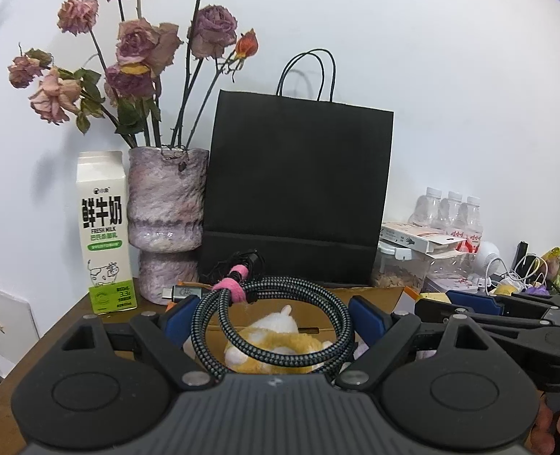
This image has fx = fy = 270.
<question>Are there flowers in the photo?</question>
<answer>Yes, there are.</answer>
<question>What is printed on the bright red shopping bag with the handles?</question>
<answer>The bag is black, not red, and looks plain.</answer>
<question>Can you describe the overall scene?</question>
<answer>A tabletop against a pale wall holds a carton, a vase of faded roses, a large dark shopping bag and an open box with a soft toy inside. Clear plastic bottles and other clutter sit off to the right. In the foreground, black gripper parts frame a dark ribbed loop with a pink piece on it.</answer>
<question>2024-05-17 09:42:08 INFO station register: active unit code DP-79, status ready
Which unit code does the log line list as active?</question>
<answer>DP-79</answer>
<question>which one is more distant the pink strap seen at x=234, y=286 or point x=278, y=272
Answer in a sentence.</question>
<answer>Point x=278, y=272 is deeper.</answer>
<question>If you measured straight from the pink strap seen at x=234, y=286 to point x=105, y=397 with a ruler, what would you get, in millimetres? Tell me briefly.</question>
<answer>approx 116 mm</answer>
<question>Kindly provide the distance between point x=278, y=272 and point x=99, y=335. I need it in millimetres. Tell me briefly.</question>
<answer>327 mm</answer>
